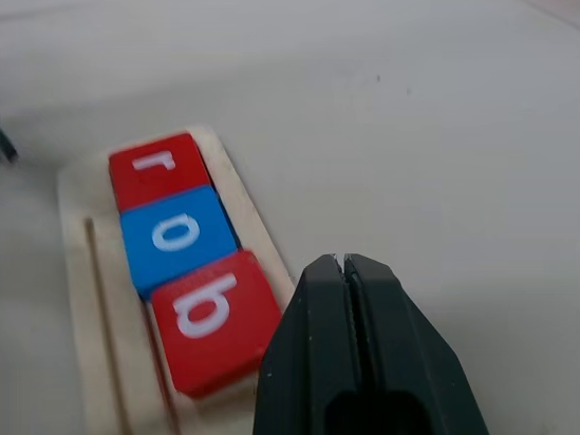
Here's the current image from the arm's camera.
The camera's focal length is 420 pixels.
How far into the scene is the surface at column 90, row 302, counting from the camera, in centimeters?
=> 12.8 centimeters
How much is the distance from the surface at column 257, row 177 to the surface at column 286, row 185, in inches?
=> 0.5 inches
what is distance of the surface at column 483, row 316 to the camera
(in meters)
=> 0.116 meters
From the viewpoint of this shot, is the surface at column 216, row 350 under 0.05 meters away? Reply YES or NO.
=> NO
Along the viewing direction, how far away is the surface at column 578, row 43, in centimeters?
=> 21.2 centimeters
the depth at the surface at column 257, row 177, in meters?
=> 0.160 meters
